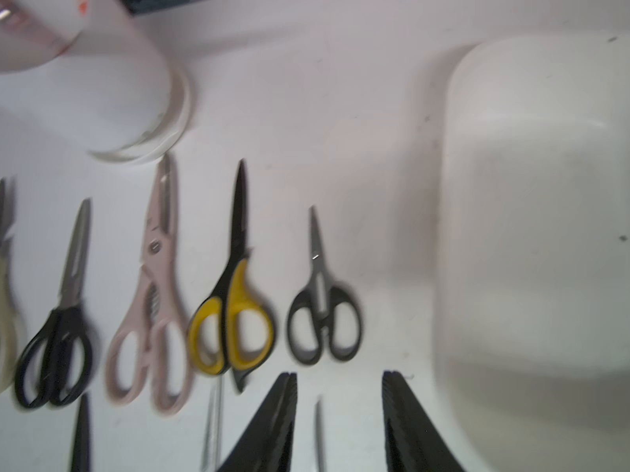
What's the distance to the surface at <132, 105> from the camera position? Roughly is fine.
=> 23 cm
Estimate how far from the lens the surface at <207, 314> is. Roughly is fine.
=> 22 cm
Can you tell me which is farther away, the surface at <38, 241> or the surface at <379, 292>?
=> the surface at <38, 241>
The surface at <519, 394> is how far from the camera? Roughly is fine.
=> 17 cm
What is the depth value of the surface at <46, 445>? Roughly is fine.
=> 23 cm
